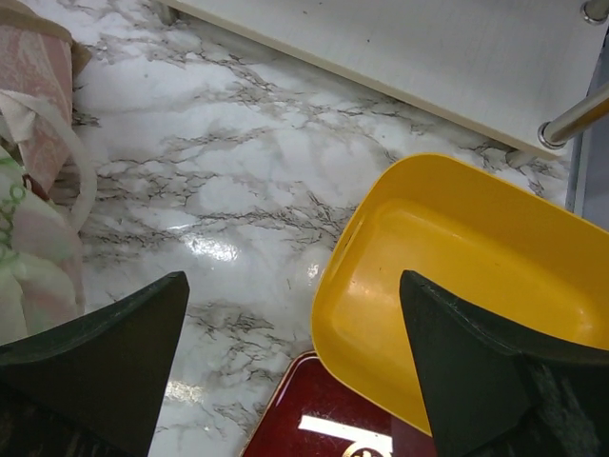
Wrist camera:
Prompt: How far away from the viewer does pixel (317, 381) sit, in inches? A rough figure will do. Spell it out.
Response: fifteen inches

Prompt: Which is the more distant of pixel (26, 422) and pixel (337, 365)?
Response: pixel (337, 365)

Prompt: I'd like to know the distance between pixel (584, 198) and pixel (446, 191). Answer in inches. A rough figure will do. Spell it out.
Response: nine inches

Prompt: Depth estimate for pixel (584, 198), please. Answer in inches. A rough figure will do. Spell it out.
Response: eighteen inches

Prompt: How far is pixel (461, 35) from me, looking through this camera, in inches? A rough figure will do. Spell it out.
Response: sixteen inches

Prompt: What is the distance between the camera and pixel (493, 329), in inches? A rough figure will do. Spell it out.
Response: three inches

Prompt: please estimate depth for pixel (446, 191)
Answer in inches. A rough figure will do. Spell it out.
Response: fourteen inches

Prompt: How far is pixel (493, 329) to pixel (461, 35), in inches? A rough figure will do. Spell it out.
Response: sixteen inches

